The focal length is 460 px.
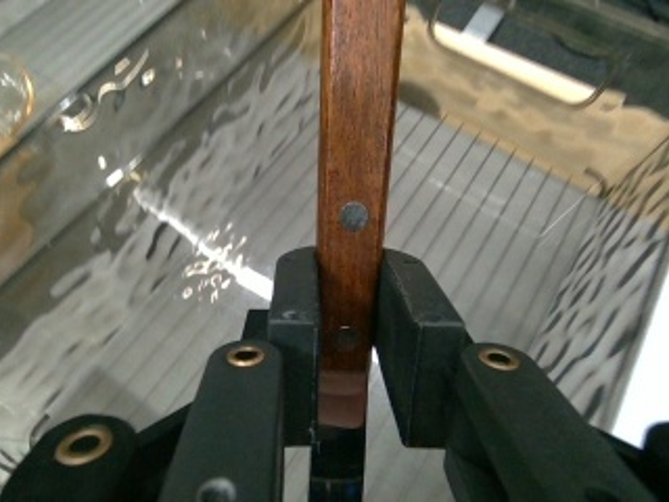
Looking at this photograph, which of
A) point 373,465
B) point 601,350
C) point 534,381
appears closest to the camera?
point 534,381

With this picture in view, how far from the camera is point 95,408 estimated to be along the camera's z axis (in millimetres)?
176

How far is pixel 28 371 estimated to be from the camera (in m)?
0.18

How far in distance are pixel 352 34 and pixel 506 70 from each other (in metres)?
0.18

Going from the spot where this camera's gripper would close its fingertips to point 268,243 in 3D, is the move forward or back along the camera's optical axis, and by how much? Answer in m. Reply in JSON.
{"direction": "forward", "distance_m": 0.098}

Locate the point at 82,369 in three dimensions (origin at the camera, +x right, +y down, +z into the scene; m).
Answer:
(-0.105, 0.049, 0.181)

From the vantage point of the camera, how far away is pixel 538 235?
0.23 metres

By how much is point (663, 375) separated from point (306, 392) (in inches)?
7.44

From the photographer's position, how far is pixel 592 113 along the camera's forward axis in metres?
0.22

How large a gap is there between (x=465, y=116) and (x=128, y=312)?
0.649 feet

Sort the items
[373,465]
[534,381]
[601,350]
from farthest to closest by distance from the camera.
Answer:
[373,465], [601,350], [534,381]

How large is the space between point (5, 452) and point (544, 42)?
0.28 meters

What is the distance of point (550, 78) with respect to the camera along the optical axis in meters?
0.22

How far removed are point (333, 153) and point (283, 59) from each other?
0.19 metres

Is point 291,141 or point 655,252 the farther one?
point 291,141

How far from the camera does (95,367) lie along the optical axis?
0.598ft

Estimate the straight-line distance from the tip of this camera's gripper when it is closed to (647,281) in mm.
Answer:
97

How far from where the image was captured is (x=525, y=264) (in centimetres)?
21.9

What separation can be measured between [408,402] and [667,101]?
20.3 cm

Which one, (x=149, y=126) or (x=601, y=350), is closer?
(x=601, y=350)

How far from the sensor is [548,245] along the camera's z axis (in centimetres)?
22.4

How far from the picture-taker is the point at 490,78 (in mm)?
235

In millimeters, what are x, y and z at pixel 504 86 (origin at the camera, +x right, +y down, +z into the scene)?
(85, -82, 234)

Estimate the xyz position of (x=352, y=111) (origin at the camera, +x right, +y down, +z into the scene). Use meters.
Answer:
(0.003, -0.024, 0.080)

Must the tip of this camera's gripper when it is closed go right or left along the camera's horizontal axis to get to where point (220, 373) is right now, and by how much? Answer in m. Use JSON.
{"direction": "left", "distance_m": 0.016}

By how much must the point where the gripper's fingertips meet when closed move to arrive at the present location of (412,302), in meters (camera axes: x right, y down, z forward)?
(0.013, 0.002, -0.035)
